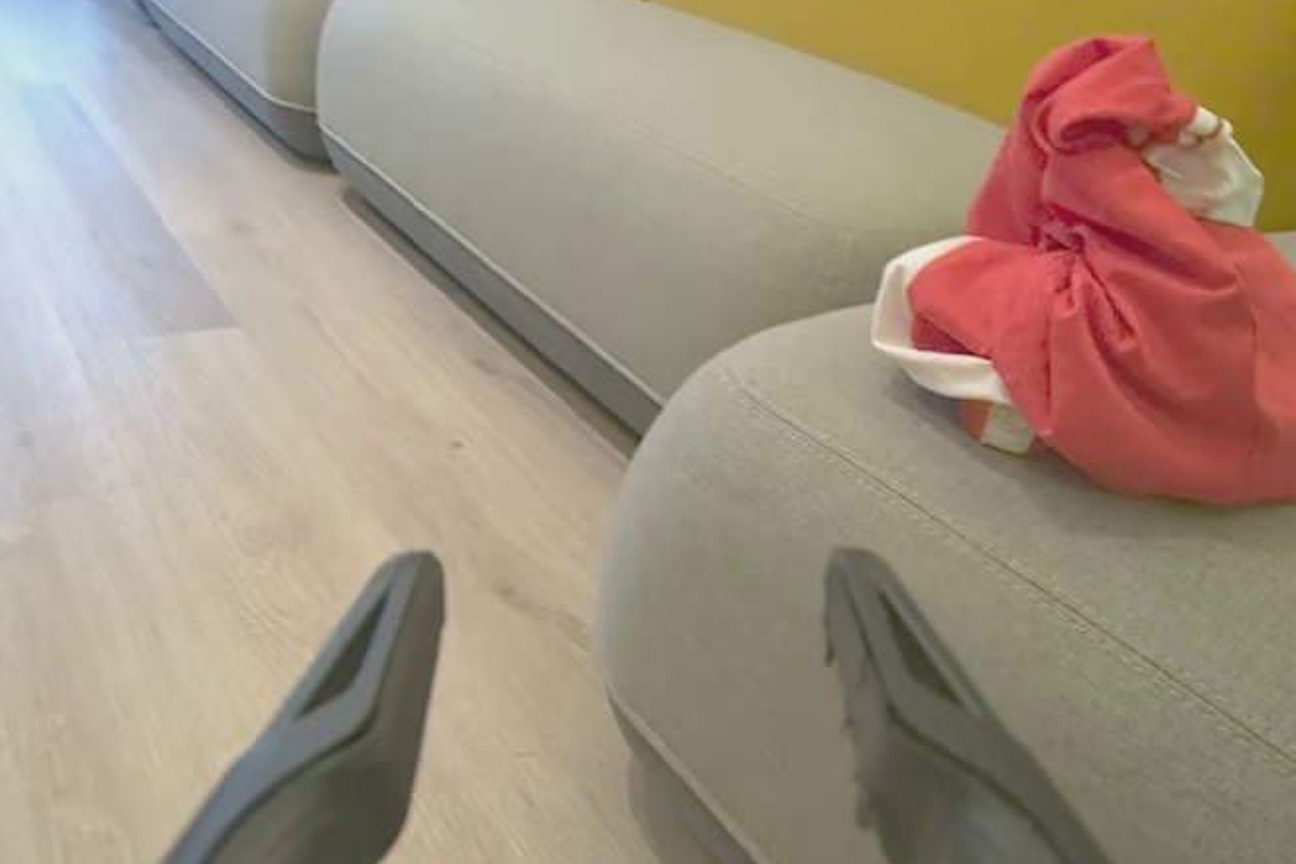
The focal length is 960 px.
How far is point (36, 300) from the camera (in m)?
1.152
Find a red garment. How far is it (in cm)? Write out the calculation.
Position in the image: (1143, 319)
Edges: (1003, 150), (1253, 501)
Apparent span = √((1253 − 1003)² + (501 − 150)²) = 431 px
True span ≈ 18.5 cm
Distance from the camera = focal length × true span ÷ apparent span = 960 × 18.5 ÷ 431 = 41.2 cm
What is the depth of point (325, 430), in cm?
101.5
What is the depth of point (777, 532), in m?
0.468
